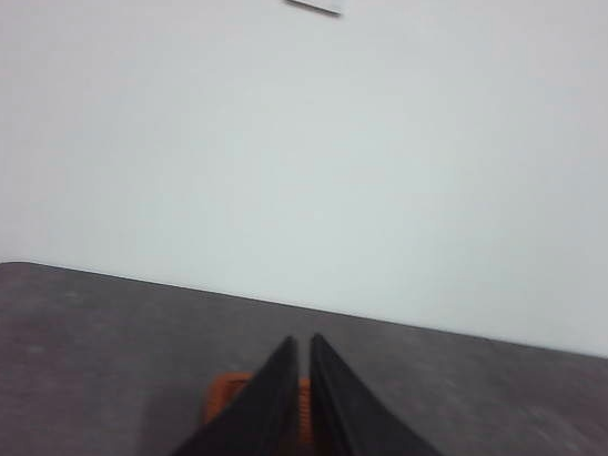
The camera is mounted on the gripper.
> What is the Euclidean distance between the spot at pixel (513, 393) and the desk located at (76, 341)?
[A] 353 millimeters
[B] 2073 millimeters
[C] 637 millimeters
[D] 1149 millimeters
[C] 637 millimeters
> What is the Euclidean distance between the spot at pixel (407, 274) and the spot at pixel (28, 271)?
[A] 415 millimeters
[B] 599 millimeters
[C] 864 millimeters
[B] 599 millimeters
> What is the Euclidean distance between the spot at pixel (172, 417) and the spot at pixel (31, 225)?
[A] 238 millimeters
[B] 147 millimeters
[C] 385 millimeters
[C] 385 millimeters
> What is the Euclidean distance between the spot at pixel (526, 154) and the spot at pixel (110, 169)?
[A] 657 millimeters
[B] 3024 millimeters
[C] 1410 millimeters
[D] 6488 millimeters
[A] 657 millimeters
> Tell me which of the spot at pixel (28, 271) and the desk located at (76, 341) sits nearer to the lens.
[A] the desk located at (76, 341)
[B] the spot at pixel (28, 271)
[A] the desk located at (76, 341)
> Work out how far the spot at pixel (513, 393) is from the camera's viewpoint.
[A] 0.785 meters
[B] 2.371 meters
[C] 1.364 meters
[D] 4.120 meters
[A] 0.785 meters
